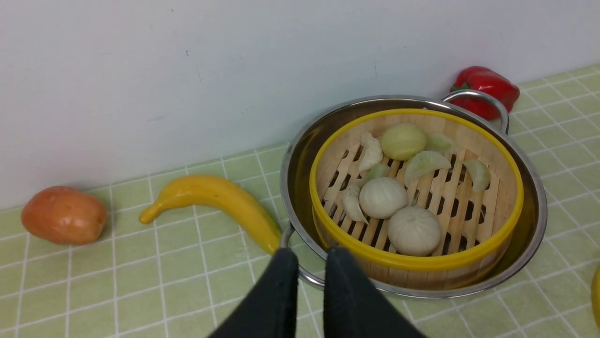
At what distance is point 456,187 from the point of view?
0.485 m

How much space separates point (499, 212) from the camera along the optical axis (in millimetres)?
439

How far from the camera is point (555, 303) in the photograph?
0.444m

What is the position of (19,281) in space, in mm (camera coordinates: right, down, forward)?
(-310, 117, 465)

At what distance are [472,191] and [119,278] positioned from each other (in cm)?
40.5

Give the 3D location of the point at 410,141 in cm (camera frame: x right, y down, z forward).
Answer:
(12.8, -3.9, 50.2)

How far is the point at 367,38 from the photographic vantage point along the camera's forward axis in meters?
0.524

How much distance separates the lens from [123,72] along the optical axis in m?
0.454

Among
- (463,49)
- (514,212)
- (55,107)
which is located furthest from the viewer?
(463,49)

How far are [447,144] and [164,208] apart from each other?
1.172 ft

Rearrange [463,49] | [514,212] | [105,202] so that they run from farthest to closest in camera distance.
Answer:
[463,49]
[105,202]
[514,212]

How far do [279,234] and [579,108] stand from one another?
1.700 ft

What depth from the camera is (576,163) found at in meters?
0.581

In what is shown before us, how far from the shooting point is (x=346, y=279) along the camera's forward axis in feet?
0.312

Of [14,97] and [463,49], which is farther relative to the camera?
[463,49]

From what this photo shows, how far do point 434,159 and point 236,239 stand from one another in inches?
9.85

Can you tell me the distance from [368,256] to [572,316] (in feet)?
0.754

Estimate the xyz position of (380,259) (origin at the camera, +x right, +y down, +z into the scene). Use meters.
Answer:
(0.071, 0.078, 0.389)

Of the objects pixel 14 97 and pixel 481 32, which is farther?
pixel 481 32

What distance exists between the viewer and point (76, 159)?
516mm

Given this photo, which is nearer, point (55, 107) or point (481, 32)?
point (55, 107)

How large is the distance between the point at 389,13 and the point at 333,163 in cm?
19.2

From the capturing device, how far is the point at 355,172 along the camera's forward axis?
0.498 m
